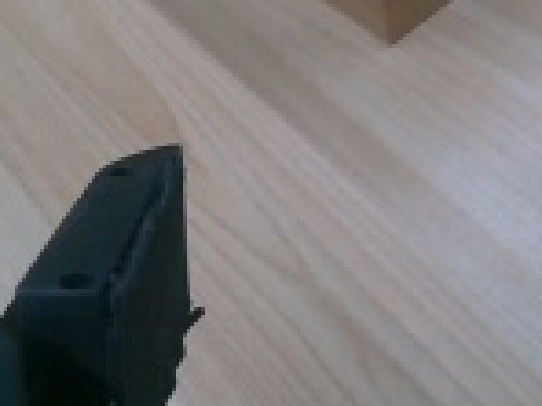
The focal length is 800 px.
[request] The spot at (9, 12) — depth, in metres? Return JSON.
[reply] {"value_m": 0.27}
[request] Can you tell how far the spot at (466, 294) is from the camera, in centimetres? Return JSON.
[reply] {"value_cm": 17}
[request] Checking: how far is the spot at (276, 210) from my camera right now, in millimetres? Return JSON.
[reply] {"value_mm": 197}
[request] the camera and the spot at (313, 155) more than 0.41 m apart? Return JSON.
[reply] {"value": false}
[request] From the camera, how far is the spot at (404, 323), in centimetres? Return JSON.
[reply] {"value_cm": 17}
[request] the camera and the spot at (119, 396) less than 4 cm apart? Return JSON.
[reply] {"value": false}
